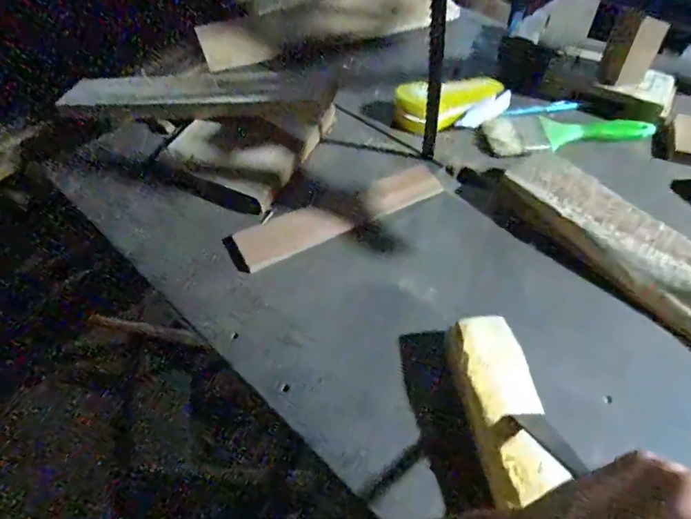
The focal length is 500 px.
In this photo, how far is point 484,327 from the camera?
404 millimetres

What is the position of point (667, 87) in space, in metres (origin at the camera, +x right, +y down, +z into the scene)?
(0.383, -0.204, 0.595)

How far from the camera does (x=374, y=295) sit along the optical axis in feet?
1.55

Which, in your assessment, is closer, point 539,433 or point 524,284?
point 539,433

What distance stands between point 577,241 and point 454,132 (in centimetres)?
21.4

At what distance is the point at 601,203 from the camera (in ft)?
1.58

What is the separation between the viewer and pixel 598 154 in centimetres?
58.2

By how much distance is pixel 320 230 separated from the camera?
20.41 inches

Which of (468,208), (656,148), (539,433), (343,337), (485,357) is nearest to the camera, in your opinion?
(539,433)

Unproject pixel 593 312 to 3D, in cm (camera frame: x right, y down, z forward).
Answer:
(22.4, 4.8, 45.2)

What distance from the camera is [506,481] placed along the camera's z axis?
13.24 inches

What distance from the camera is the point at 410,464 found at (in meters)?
0.38

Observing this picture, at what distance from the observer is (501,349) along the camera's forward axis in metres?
0.40

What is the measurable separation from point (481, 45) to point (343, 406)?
1.787 ft

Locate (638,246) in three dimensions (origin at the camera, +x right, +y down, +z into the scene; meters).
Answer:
(0.263, -0.011, 0.450)

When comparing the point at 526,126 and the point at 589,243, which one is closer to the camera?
the point at 589,243

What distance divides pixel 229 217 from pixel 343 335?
171mm

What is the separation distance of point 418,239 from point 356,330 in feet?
0.39

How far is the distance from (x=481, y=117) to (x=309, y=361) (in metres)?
0.37

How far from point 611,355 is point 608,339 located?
15 millimetres

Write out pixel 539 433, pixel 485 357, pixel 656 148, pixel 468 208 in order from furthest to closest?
1. pixel 656 148
2. pixel 468 208
3. pixel 485 357
4. pixel 539 433

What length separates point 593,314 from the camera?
0.45m
